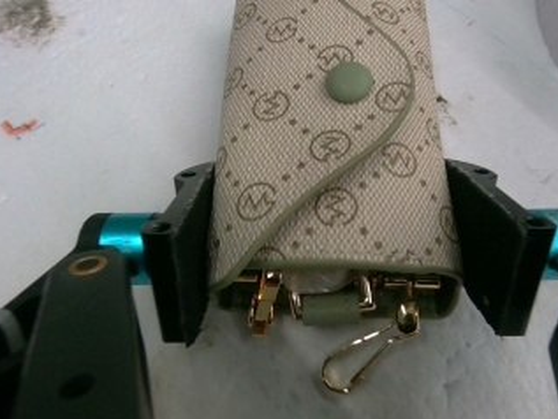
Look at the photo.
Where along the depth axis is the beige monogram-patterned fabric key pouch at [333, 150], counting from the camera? roughly 0.075 m
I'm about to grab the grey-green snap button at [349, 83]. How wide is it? roughly 0.010 m
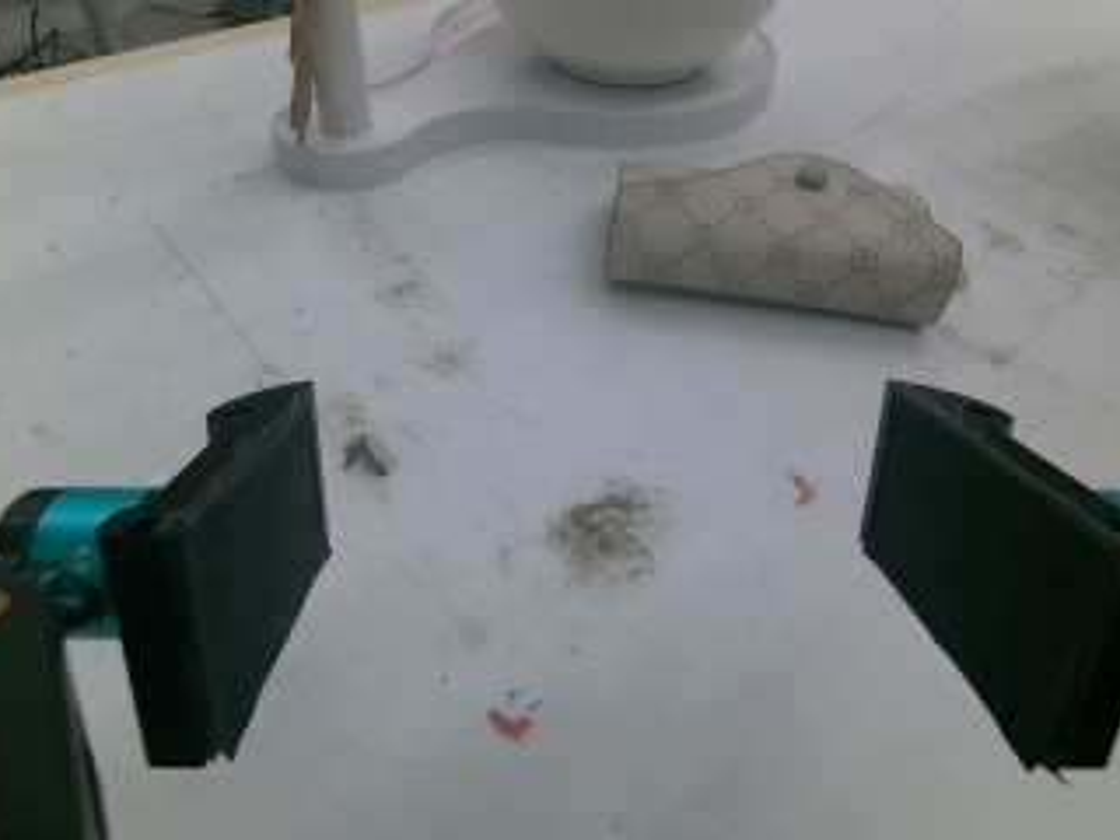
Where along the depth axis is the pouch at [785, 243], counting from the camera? roughly 0.235 m
